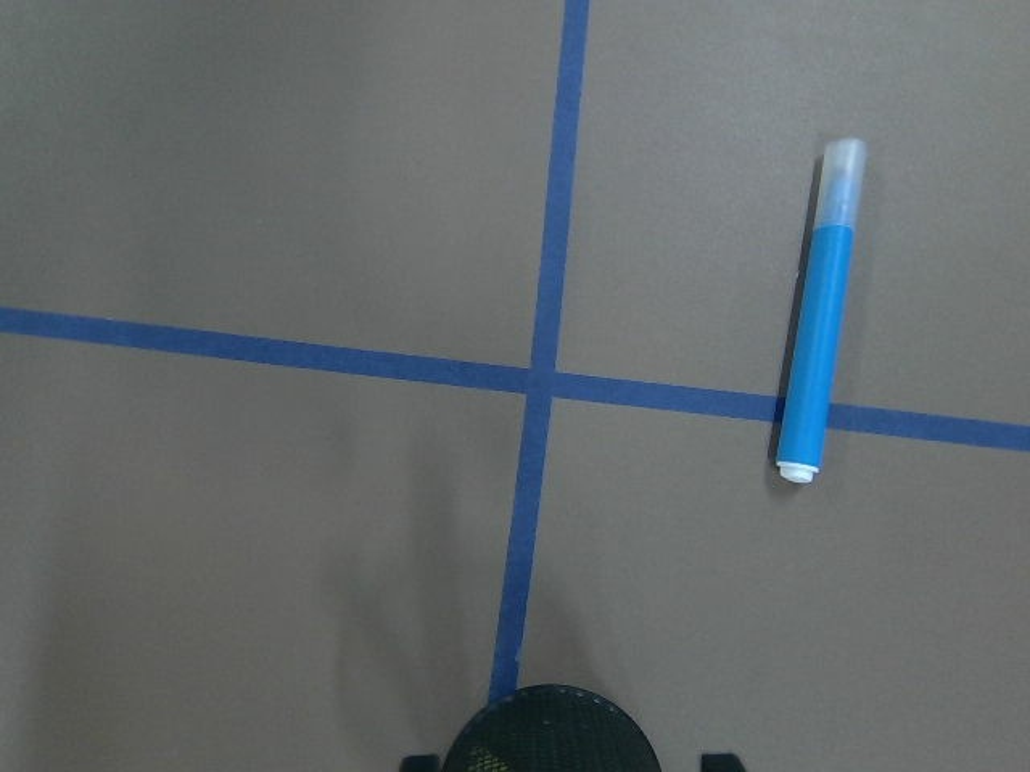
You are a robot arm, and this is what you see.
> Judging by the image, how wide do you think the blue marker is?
1.5 cm.
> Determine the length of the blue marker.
13.4 cm.
